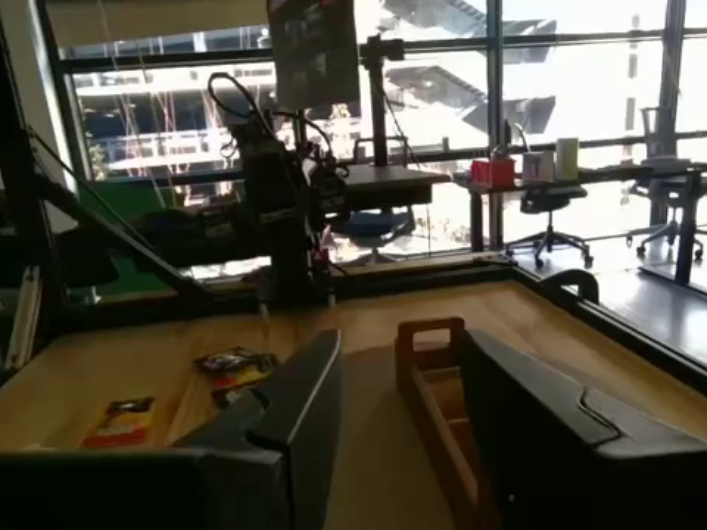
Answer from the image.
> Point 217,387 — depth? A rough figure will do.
About 0.5m.
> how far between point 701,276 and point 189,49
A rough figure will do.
roughly 3.7m
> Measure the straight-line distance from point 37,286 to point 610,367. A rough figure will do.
Looks like 0.8m.
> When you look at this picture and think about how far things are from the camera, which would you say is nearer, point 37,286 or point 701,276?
I'd say point 37,286.
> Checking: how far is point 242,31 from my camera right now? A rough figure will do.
Point 242,31 sits about 3.1m away.
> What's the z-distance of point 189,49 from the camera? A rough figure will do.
3.1m.
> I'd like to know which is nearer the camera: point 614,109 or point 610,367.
Point 610,367 is closest.
